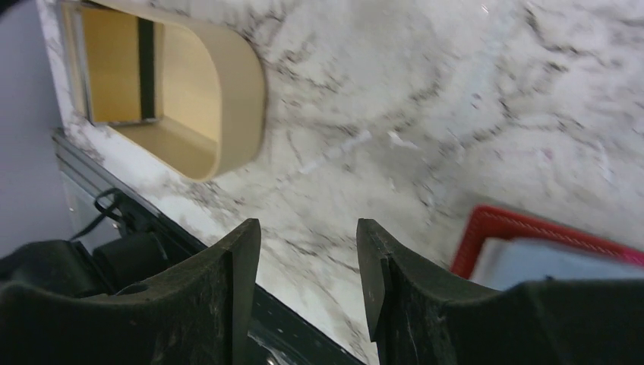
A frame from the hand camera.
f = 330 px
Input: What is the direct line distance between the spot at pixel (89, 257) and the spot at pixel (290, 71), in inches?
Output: 11.0 in.
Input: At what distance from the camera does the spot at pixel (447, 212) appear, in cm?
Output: 17.6 cm.
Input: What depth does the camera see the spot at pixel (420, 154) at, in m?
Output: 0.175 m.
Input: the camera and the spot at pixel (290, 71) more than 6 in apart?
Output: Yes.
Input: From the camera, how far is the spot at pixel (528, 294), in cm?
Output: 3.5 cm.
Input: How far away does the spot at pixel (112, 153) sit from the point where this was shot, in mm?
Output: 399 mm.
